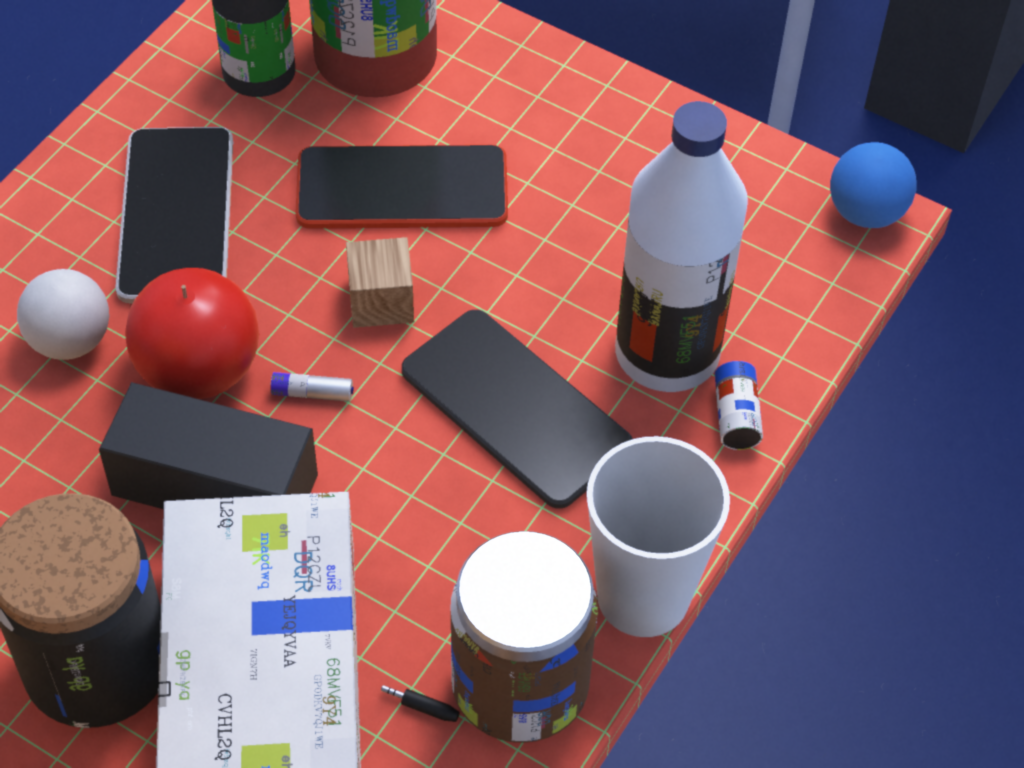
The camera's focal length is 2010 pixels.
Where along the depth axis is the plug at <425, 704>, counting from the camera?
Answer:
Approximately 1.13m.
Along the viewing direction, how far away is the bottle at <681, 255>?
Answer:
Approximately 1.16m.
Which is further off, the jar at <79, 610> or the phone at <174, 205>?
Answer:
The phone.
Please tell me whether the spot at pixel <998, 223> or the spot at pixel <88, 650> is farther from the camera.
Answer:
The spot at pixel <998, 223>.
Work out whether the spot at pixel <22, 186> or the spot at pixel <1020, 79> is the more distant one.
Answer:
The spot at pixel <1020, 79>.
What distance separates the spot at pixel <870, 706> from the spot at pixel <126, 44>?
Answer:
Approximately 1.30m.
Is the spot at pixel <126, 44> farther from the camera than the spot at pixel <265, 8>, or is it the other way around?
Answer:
The spot at pixel <126, 44>.
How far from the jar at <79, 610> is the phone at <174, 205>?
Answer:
Approximately 0.39m.
